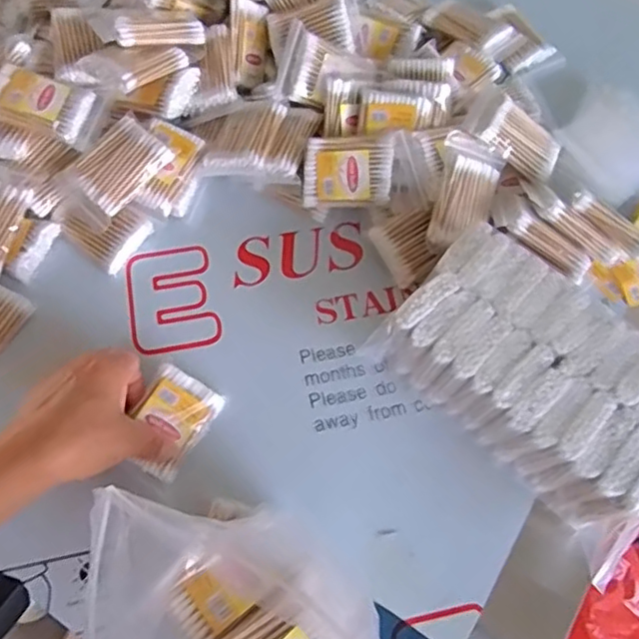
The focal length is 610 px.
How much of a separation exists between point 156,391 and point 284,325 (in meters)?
0.116

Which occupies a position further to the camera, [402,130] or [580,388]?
[402,130]

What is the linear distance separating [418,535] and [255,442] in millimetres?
136

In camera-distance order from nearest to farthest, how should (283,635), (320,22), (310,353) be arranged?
(283,635)
(310,353)
(320,22)

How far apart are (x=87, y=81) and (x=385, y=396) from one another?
0.369m

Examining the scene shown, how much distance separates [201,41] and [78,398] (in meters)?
0.341

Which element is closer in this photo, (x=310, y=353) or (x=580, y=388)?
(x=580, y=388)

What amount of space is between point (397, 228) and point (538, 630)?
321 millimetres

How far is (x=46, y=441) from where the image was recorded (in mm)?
352

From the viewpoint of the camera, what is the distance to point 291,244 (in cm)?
53.0

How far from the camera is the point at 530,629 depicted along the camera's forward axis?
0.444 meters

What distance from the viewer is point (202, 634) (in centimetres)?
32.1

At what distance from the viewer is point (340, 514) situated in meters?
0.440

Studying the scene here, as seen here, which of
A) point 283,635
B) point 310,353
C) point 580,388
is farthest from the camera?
point 310,353

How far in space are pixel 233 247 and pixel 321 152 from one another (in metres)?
0.110

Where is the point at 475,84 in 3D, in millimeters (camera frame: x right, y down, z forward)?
(145, -219, 569)

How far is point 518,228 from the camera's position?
486 millimetres

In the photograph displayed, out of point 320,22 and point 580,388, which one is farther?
point 320,22

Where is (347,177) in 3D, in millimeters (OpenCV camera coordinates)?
(24, -119, 512)

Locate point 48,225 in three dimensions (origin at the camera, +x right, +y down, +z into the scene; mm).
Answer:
(-223, -78, 503)

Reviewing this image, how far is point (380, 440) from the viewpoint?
1.527 ft

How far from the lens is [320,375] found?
18.99 inches

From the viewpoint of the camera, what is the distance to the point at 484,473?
455 mm
